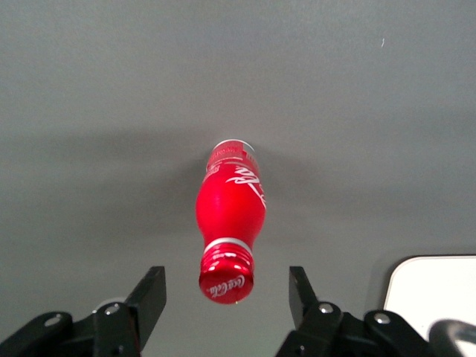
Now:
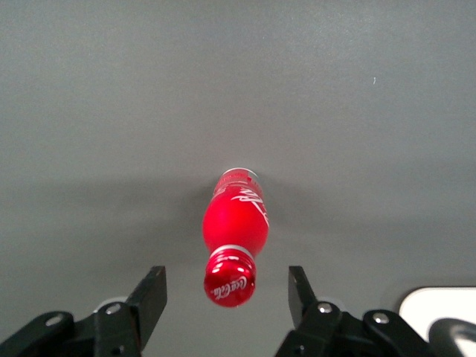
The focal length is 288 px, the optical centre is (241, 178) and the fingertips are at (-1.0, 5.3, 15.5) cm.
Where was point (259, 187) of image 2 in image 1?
[254, 162]
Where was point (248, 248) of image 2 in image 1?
[245, 239]
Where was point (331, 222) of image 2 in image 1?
[328, 195]
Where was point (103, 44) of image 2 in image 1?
out of view
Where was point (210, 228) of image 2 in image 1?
[203, 216]
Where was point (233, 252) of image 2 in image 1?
[229, 247]
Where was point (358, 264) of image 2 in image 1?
[353, 236]
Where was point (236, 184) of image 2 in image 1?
[230, 162]
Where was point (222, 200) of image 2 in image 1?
[216, 182]
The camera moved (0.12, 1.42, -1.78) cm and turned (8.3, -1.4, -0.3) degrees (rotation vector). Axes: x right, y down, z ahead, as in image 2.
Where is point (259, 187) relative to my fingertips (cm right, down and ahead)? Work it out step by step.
Match in image 1: (254, 162)
Lens distortion: small
Corrected for the turn = (254, 162) rotated by (-8.3, 1.4, 0.3) degrees = (261, 204)
Shift in y = 204 - 187 = 17 px
Pixels from centre = 204 - 178 = 26 px
Depth = (focal length * move down - pixels from centre * move ahead) / shift = (288 * 1.42 - 26 * (-1.78)) / 17 = (408.96 - (-46.28)) / 17 = 455.24 / 17 = 26.8 cm
Right of the camera = (x - centre x) * depth / focal length = (259 - 241) * 26.8 / 288 = 1.7 cm
Down from the camera = (y - centre y) * depth / focal length = (187 - 178) * 26.8 / 288 = 0.8 cm
From the fingertips = (right, down, depth) - fingertips = (1.7, 0.8, 26.8) - (-1.0, 5.3, 15.5) = (2.7, -4.5, 11.3) cm
Would closing now pinch that exact spot? no
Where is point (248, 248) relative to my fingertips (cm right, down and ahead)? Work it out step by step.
Match in image 1: (245, 239)
Lens distortion: small
Corrected for the turn = (245, 239) rotated by (-8.3, 1.4, 0.3) degrees = (252, 284)
Shift in y = 284 - 248 = 36 px
Pixels from centre = 284 - 178 = 106 px
Depth = (focal length * move down - pixels from centre * move ahead) / shift = (288 * 1.42 - 106 * (-1.78)) / 36 = (408.96 - (-188.68)) / 36 = 597.64 / 36 = 16.6 cm
Right of the camera = (x - centre x) * depth / focal length = (248 - 241) * 16.6 / 288 = 0.4 cm
Down from the camera = (y - centre y) * depth / focal length = (248 - 178) * 16.6 / 288 = 4.0 cm
From the fingertips = (right, down, depth) - fingertips = (0.4, 4.0, 16.6) - (-1.0, 5.3, 15.5) = (1.4, -1.3, 1.1) cm
Would closing now pinch that exact spot? maybe
